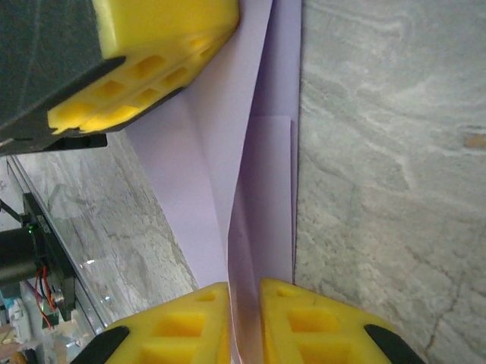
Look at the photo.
wrist-cam end effector alignment to the paper at pixel (262,189) (metres): right 0.004 and up 0.032
the paper at pixel (262,189) depth along approach from the gripper tips (metres): 0.010
